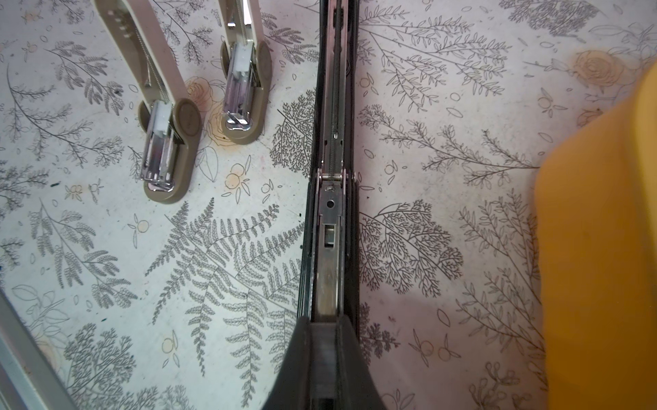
1. do i go right to grab the stapler at pixel (167, 113)? Reply YES or NO.
NO
2. Along the approach direction, how far is the stapler at pixel (167, 113) past the fingertips, in centimeters?
9.7 centimeters
